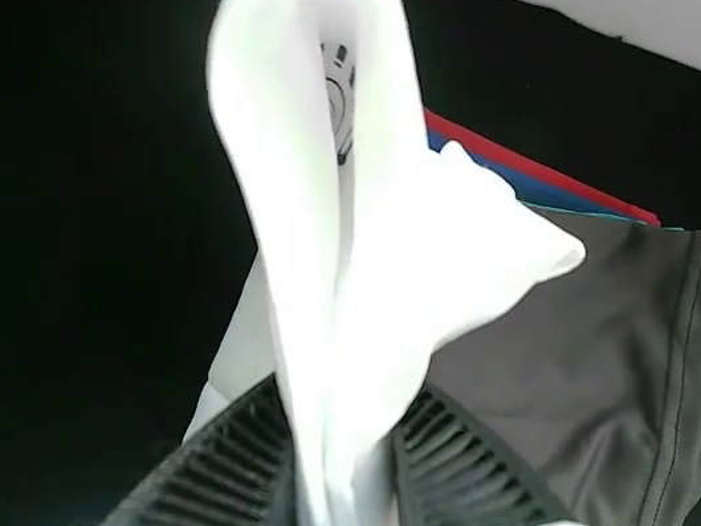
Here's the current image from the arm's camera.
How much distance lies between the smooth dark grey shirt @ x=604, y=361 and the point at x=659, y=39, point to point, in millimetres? 227 mm.
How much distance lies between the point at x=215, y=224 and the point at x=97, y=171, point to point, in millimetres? 66 mm.
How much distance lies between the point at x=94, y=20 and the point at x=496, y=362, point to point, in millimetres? 285 mm.
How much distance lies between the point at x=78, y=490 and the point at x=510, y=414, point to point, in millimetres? 213 mm.
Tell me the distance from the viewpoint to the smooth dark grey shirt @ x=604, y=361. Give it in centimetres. 32.7 cm.
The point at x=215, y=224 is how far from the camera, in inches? 12.8 in.
